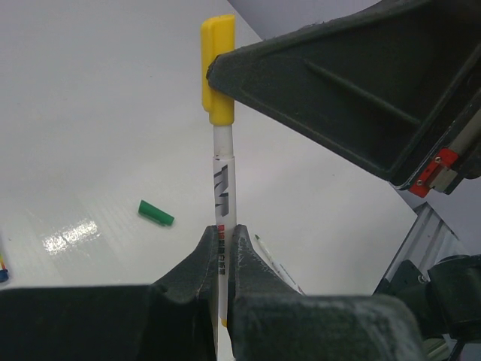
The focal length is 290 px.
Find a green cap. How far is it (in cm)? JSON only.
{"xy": [155, 213], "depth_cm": 32.2}
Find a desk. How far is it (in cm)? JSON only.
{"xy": [90, 113], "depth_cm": 36.0}
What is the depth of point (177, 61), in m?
0.491
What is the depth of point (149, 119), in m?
0.397
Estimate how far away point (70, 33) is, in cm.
41.1
